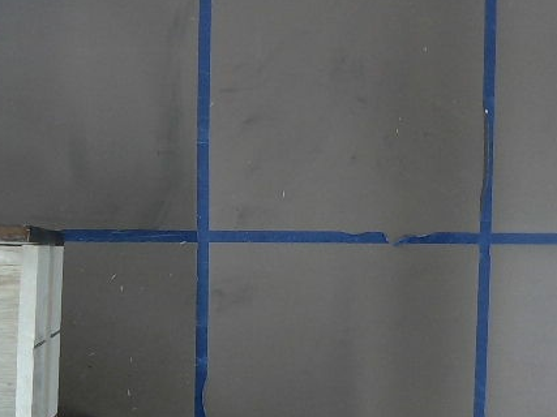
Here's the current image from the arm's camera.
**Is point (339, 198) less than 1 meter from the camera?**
yes

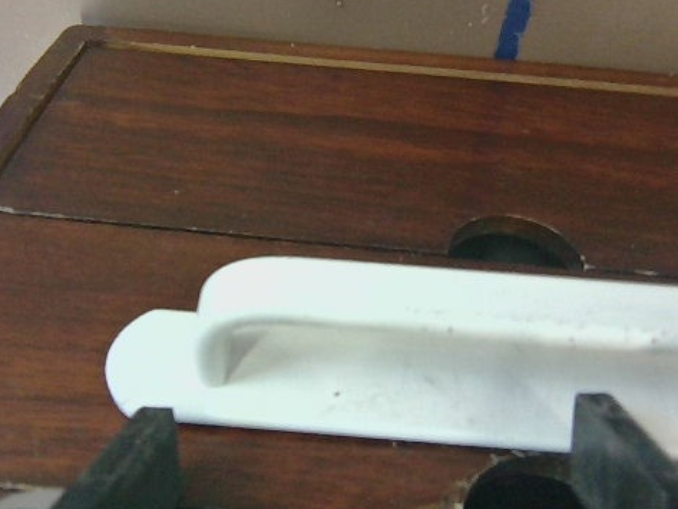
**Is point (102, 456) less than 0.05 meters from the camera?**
no

